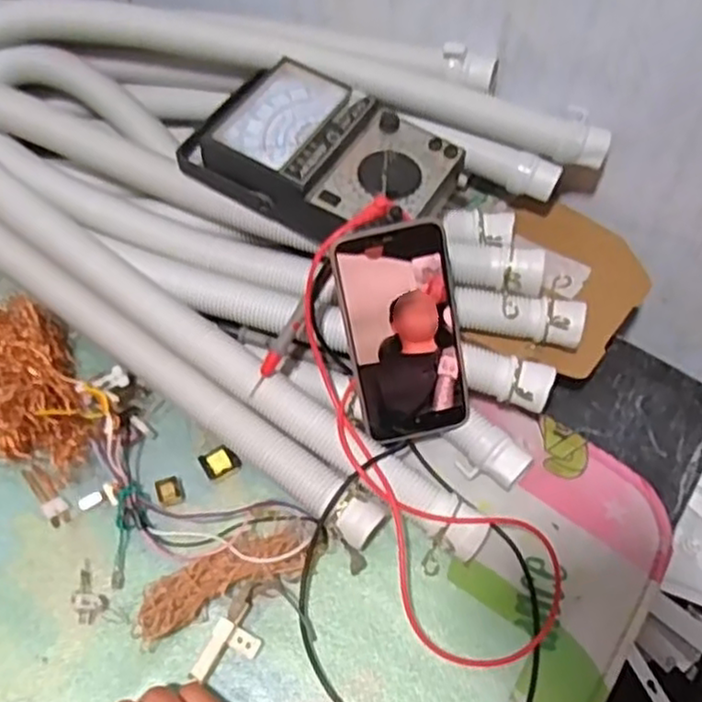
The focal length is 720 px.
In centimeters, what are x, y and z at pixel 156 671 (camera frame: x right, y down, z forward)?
(-12.2, 20.2, 45.7)

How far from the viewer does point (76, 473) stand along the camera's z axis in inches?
20.58

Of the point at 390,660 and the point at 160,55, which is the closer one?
the point at 390,660

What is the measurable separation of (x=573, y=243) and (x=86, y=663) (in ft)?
1.597

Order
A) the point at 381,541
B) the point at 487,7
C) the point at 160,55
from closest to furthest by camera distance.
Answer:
1. the point at 381,541
2. the point at 487,7
3. the point at 160,55

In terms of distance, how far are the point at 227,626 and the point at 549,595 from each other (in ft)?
0.703

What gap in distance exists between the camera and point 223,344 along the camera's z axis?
20.70 inches

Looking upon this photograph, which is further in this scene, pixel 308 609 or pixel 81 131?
pixel 81 131

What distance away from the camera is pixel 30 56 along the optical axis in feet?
1.992

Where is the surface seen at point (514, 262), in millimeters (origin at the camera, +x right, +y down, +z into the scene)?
(118, -64, 523)

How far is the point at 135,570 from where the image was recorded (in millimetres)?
491

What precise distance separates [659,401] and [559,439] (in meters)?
0.101

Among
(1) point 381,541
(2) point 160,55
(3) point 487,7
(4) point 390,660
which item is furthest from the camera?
(2) point 160,55

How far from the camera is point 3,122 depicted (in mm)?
557

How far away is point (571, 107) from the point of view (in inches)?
22.49

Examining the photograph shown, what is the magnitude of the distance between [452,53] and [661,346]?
0.351 metres

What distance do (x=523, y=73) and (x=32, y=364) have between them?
438 millimetres

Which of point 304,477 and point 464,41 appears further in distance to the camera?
point 464,41

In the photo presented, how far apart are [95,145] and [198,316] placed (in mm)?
167

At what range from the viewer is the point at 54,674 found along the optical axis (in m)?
0.454

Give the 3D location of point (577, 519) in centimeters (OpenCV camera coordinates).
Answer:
(16.5, 12.3, 52.7)

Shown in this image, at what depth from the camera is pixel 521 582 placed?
49.7 centimetres

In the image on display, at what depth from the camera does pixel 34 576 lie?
0.486m
